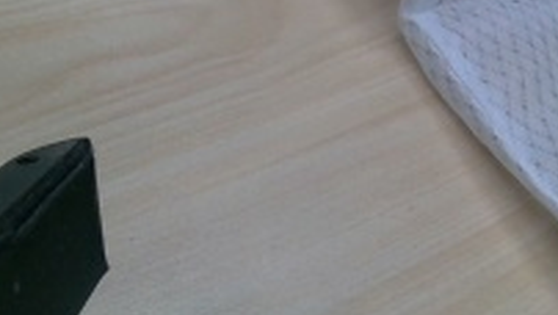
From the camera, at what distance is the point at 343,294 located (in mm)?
164

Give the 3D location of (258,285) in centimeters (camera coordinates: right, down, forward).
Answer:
(-0.5, 3.4, 16.0)

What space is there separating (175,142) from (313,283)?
0.056 m

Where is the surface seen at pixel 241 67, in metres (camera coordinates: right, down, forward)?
(-0.012, -0.029, 0.194)

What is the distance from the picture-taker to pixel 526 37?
214 millimetres

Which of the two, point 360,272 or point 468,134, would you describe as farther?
point 468,134

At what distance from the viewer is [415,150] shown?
194 mm

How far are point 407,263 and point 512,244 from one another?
1.46 inches

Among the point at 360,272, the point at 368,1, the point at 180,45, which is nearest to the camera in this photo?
the point at 360,272

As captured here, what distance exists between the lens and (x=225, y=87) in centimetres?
18.9

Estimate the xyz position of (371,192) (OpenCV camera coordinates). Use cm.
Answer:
(2.8, 1.0, 18.2)

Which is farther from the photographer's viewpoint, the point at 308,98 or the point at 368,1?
the point at 368,1

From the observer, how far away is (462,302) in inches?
6.72

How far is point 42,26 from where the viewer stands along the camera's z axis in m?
0.185

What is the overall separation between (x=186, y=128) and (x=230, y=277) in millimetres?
47

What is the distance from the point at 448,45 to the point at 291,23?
5.5cm

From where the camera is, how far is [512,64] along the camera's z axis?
0.680ft

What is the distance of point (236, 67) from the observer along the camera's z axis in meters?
0.194

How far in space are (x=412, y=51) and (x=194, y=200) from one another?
9.9 cm

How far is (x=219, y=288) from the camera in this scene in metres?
0.157

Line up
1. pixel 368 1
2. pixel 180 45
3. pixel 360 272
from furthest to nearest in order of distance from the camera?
1. pixel 368 1
2. pixel 180 45
3. pixel 360 272

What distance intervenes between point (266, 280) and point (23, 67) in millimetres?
94
